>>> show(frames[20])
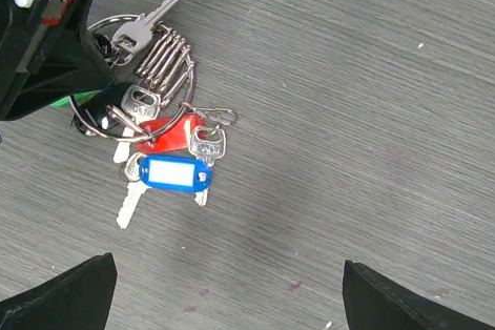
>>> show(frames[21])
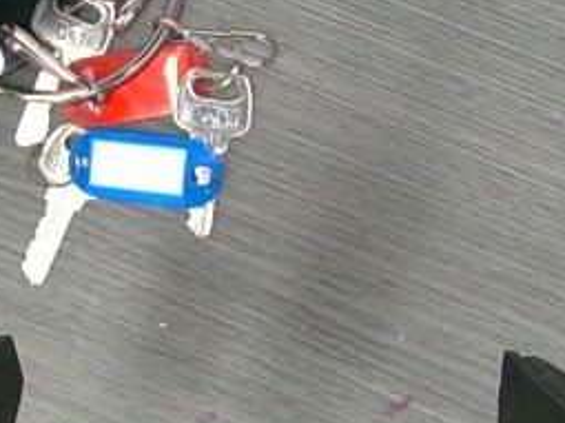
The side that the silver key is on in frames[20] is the left.
